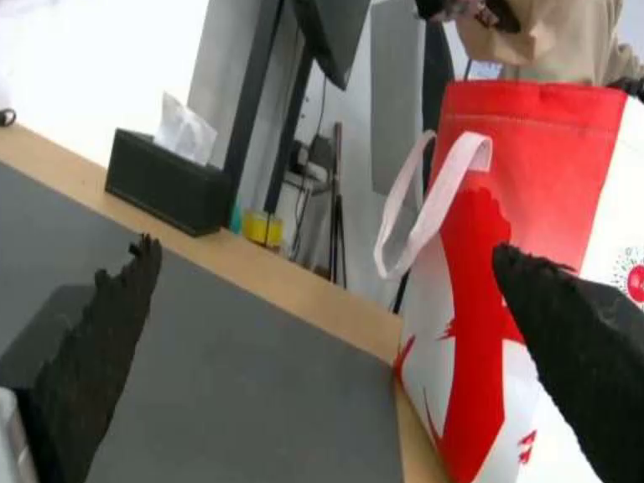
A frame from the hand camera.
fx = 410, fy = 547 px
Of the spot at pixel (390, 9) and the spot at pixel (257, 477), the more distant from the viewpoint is the spot at pixel (390, 9).
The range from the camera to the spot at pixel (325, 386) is 474 mm.
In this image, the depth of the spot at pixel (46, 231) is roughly 496 mm.
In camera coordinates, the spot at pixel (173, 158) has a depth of 749 mm.
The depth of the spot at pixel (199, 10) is 859 mm.
